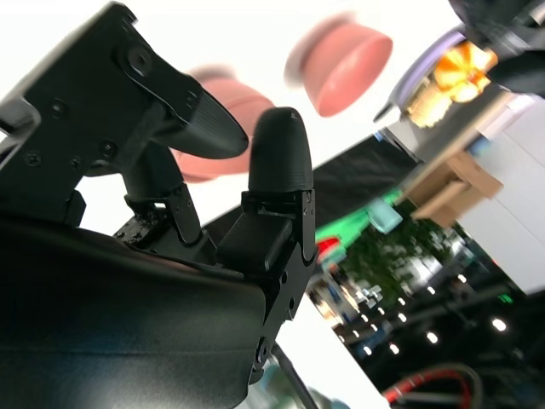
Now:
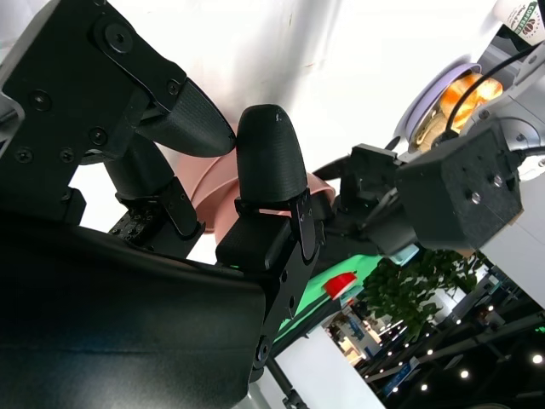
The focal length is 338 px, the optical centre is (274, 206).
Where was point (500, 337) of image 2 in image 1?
[468, 305]
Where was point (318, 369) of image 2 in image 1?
[298, 330]
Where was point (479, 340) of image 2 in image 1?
[449, 307]
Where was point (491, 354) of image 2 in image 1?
[459, 319]
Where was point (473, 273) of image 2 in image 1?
[450, 246]
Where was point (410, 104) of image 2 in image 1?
[405, 71]
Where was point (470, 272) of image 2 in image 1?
[448, 244]
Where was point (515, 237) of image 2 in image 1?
[492, 211]
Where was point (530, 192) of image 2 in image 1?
[511, 169]
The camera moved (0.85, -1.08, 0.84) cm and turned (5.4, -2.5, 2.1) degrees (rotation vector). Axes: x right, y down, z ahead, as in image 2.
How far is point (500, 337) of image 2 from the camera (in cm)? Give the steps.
Same point in image 1: (468, 305)
Lens distortion: small
With the camera's turn undone = (468, 305) rotated by (-5.4, 2.5, -2.1) degrees = (499, 336)
Disparity in x = 499 - 500 = -1 px, too small to triangulate
Depth ≈ 448.9 cm
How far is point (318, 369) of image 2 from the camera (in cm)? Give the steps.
Same point in image 1: (298, 330)
Lens distortion: small
With the camera's turn undone = (298, 330) rotated by (-5.4, 2.5, -2.1) degrees = (320, 367)
Disparity in x = 320 - 318 = 2 px, too small to triangulate
Depth ≈ 208.1 cm
